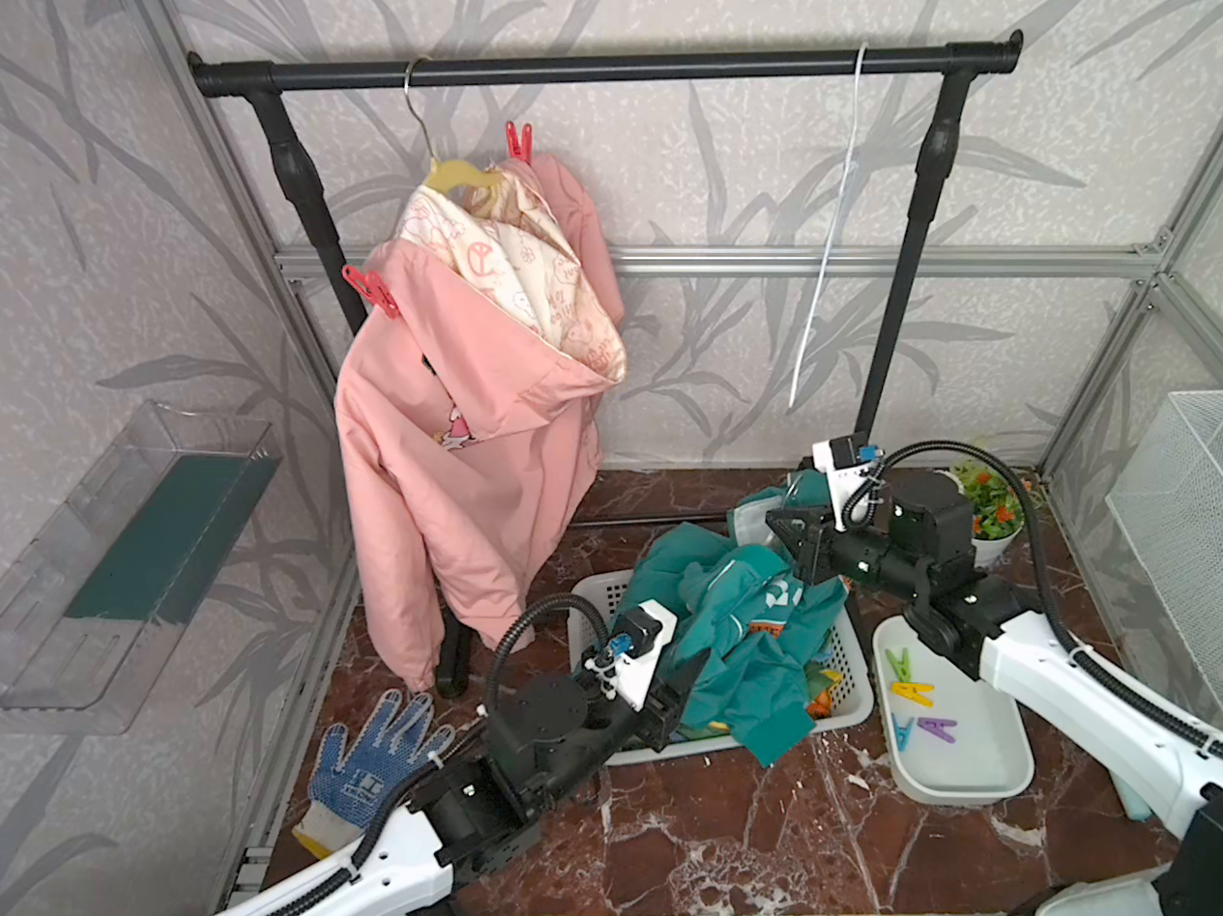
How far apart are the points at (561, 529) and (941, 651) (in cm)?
55.3
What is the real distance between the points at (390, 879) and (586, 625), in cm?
22.0
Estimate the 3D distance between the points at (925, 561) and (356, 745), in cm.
74.1
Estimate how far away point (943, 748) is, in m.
0.914
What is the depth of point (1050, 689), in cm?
52.7
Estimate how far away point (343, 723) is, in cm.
93.6
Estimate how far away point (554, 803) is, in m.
0.578
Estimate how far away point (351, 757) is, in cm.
90.4
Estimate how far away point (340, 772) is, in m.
0.893
